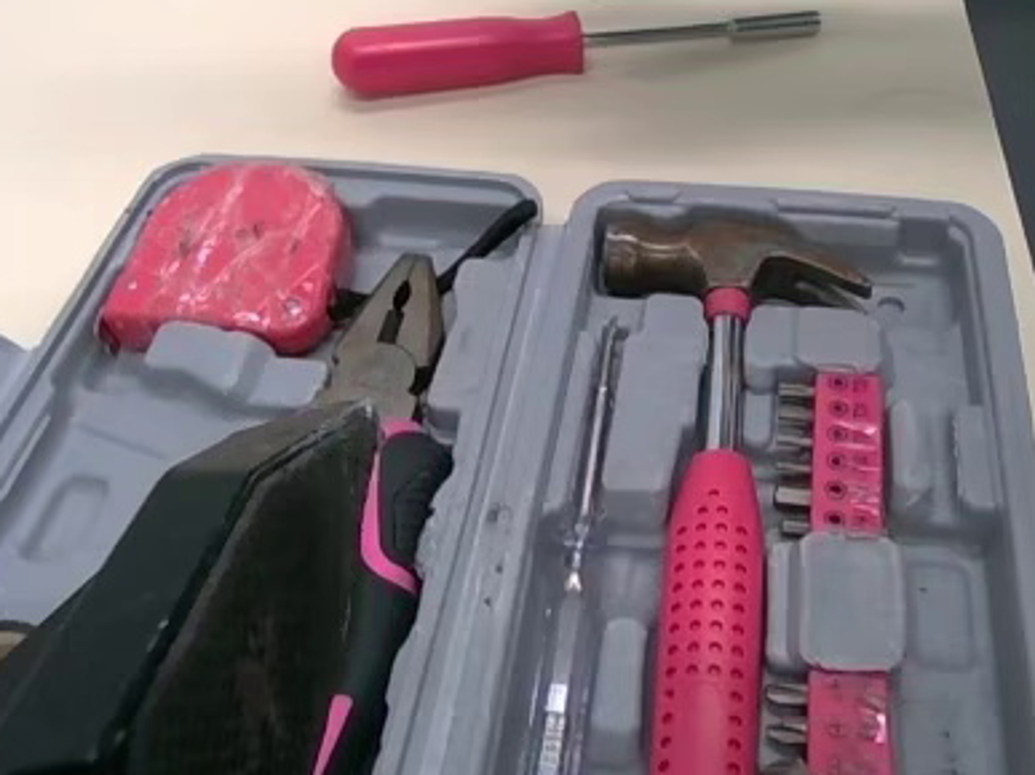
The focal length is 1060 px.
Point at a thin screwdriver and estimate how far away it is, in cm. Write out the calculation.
Position in the image: (386, 62)
Opposite edges: (333, 66), (820, 24)
Size in pixels = √((820 − 333)² + (66 − 24)²) = 489 px
Actual size ≈ 17.4 cm
Depth = focal length × actual size ÷ size in pixels = 1060 × 17.4 ÷ 489 = 37.7 cm
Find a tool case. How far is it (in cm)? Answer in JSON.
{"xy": [46, 439], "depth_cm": 25.6}
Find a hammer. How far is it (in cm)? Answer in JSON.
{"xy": [723, 257], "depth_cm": 28.4}
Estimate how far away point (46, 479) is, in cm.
25.2
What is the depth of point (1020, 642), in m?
0.211
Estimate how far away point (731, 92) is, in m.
0.366
